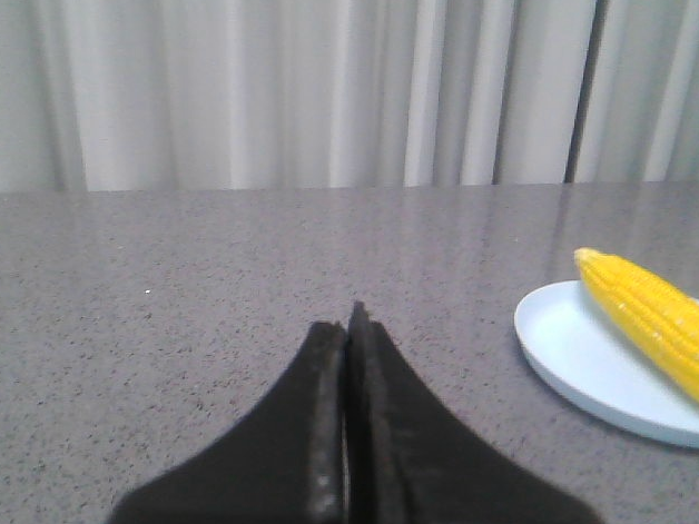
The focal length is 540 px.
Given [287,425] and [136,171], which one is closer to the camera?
[287,425]

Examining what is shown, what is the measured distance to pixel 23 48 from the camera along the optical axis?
63.8cm

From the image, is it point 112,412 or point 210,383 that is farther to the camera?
point 210,383

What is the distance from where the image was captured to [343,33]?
2.194ft

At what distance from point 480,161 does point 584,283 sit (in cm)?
35.9

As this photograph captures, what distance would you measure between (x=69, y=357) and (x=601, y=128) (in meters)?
0.74

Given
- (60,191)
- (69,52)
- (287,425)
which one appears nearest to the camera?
(287,425)

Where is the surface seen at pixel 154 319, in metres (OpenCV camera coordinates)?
(-0.152, 0.045, 0.428)

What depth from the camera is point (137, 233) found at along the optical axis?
1.907 feet

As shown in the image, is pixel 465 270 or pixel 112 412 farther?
pixel 465 270

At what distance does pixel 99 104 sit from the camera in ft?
2.16

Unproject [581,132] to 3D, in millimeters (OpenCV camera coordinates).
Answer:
(339, -189, 795)

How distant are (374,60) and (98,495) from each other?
0.59 metres

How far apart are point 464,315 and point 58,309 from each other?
324mm

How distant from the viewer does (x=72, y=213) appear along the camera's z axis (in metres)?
0.63

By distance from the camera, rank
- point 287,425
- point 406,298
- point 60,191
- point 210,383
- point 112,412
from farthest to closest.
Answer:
1. point 60,191
2. point 406,298
3. point 210,383
4. point 112,412
5. point 287,425

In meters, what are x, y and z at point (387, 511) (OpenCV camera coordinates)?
(0.005, 0.029, 0.066)

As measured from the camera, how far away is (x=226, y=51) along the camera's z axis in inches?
26.10

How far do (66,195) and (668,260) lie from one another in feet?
2.28

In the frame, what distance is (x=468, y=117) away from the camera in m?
0.76

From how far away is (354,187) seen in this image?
761mm

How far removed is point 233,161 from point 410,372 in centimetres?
66.7

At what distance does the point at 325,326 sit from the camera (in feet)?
0.37
